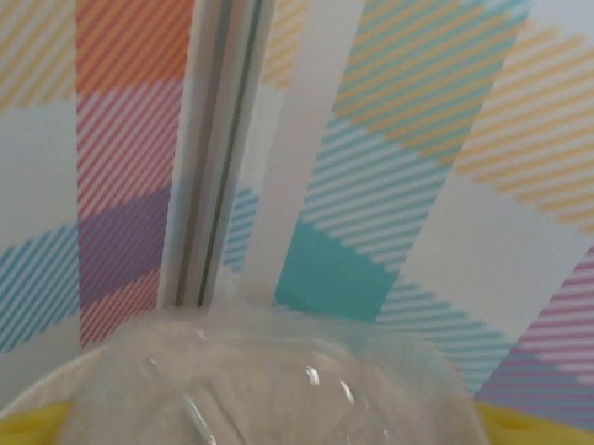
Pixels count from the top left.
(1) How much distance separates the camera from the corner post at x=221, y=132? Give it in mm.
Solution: I'd say 359 millimeters.
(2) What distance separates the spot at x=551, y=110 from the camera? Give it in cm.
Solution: It's about 26.8 centimeters away.
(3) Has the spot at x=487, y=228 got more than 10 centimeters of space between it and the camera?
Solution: yes
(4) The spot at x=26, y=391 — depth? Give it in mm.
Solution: Depth: 246 millimeters.
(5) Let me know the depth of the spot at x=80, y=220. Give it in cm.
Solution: 31.6 centimeters, roughly.
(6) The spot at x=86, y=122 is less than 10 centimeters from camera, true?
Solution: no
